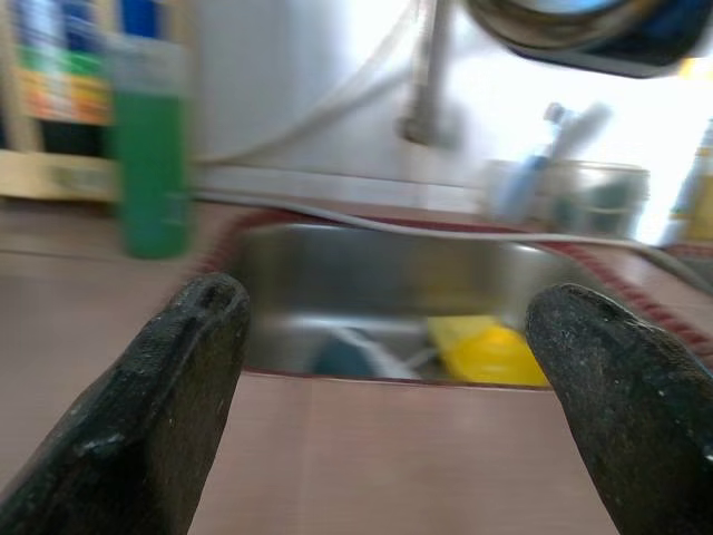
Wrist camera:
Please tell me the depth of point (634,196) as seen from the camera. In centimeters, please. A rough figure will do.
54 cm
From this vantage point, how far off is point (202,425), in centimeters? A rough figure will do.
8 cm
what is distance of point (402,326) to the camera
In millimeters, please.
593 mm
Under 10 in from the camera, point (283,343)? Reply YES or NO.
NO
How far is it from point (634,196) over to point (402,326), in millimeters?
322 mm
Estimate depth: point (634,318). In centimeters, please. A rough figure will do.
8 cm
